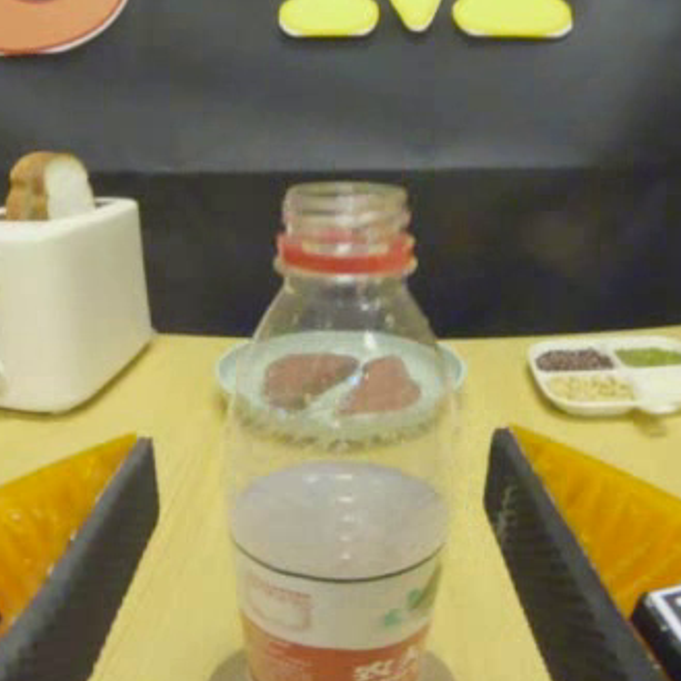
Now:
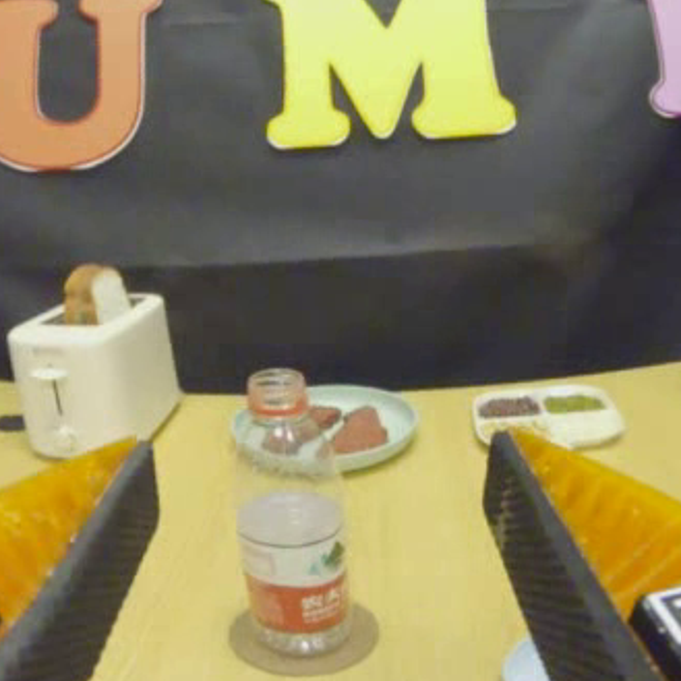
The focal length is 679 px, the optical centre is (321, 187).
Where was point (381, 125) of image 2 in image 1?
[416, 15]
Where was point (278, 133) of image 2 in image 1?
[292, 17]
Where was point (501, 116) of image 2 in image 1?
[555, 17]
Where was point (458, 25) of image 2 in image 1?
out of view
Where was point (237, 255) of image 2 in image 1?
[232, 162]
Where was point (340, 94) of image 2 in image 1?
out of view
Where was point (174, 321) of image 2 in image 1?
[150, 238]
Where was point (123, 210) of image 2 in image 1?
[99, 103]
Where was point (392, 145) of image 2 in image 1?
[427, 41]
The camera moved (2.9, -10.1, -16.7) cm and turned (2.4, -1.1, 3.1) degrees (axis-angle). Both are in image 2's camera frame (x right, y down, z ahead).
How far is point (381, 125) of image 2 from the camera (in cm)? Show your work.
Match in image 1: (416, 15)
Lens distortion: too large to triangulate
Depth by eye ≈ 92.6 cm
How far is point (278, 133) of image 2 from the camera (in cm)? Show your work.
Match in image 1: (292, 17)
Lens distortion: too large to triangulate
Depth by eye ≈ 92.7 cm
